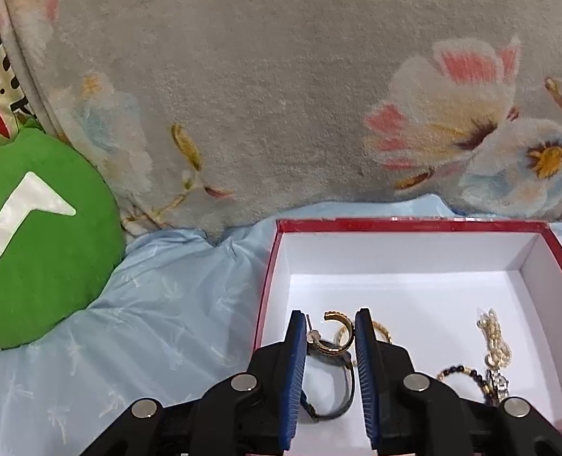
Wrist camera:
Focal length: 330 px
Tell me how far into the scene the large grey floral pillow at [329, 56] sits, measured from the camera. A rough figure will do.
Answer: 30cm
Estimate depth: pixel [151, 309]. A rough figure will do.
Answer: 39cm
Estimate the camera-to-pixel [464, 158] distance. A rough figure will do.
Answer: 37cm
